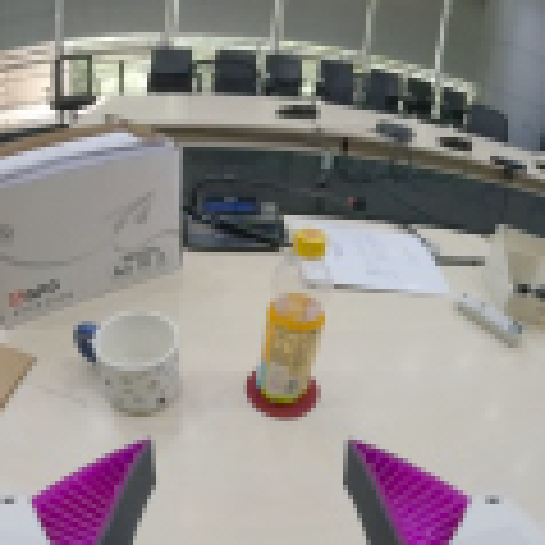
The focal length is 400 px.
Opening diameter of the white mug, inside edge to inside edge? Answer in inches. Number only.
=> 3.4
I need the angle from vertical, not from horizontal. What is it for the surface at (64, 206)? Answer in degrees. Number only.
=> 0
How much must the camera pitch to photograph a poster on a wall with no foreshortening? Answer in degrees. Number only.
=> 33
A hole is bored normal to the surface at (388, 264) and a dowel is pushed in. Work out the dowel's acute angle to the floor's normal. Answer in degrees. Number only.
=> 3
